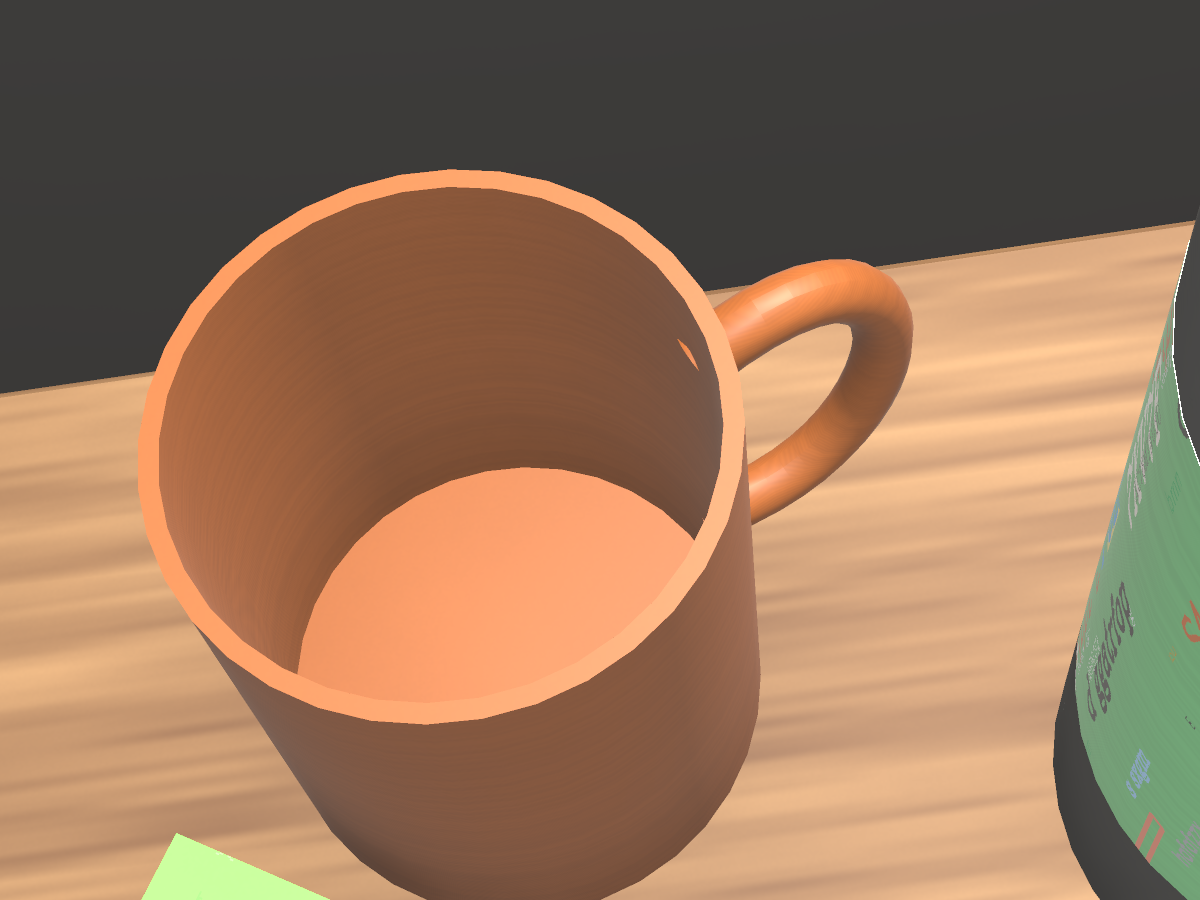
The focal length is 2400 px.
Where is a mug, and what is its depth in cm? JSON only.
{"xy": [492, 518], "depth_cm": 44.0}
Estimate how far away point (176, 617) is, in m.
0.441
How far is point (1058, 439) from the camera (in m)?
0.442
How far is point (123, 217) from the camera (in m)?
0.807
